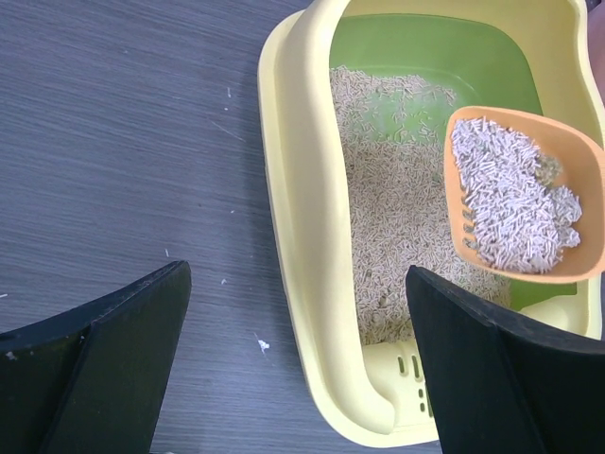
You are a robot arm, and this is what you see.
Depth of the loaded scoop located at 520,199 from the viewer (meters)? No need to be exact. In this image, the depth of the loaded scoop located at 520,199 is roughly 0.23 m.
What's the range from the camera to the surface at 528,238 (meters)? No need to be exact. The surface at 528,238 is at a depth of 0.23 m.
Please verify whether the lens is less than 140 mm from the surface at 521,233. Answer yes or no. No
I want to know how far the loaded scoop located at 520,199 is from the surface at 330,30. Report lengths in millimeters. A string stretched from the loaded scoop located at 520,199 to the surface at 330,30 would measure 157 mm.
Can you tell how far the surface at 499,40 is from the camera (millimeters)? Looking through the camera, the surface at 499,40 is about 335 mm away.
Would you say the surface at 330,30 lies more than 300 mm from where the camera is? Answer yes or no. No
